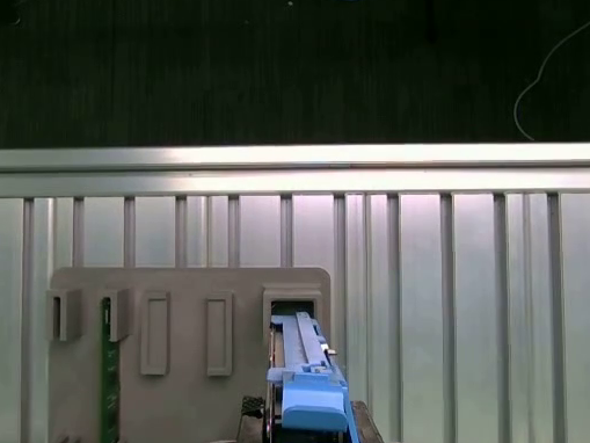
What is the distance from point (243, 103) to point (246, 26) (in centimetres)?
20.4

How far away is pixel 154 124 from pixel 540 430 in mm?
1060

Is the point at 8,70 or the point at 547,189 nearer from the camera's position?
the point at 547,189

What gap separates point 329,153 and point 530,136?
3.398ft

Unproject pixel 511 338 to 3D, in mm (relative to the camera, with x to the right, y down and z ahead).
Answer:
(161, 87, 346)

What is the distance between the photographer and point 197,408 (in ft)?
1.066

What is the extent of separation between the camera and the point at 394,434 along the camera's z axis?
34.1cm

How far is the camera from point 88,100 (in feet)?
3.805

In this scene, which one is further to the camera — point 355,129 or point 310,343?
point 355,129

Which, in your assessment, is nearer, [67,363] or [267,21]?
[67,363]

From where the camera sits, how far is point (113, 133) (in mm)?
1159

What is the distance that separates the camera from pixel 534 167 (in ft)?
1.146

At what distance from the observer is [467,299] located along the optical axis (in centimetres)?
34.6

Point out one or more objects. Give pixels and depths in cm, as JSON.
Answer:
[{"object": "blue carrier", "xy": [310, 407], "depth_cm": 12.3}, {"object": "holder plate", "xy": [189, 390], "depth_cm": 32.5}]

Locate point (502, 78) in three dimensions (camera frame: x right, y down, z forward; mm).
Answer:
(532, -368, 1192)

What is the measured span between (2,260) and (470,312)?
1.164 feet

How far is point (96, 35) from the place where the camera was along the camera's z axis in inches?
45.86

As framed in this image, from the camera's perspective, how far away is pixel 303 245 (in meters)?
0.344
